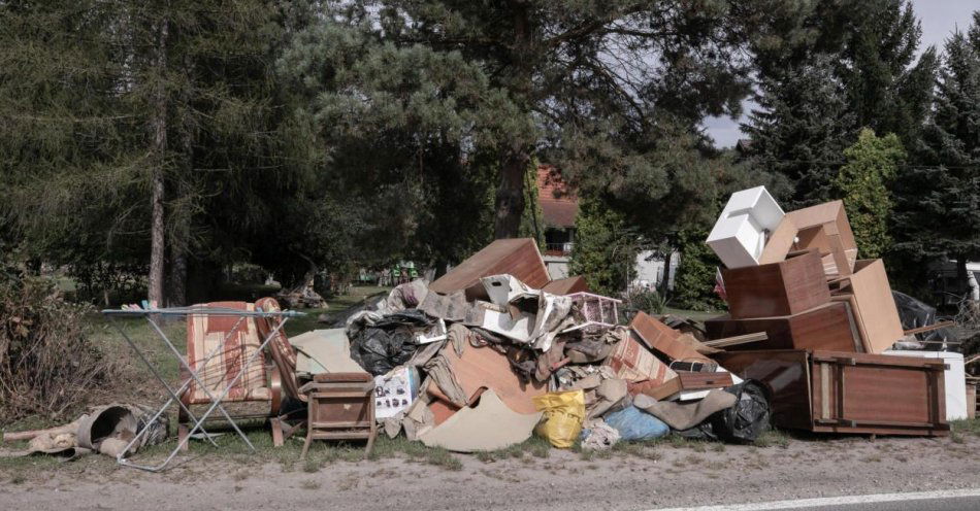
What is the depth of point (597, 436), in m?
7.05
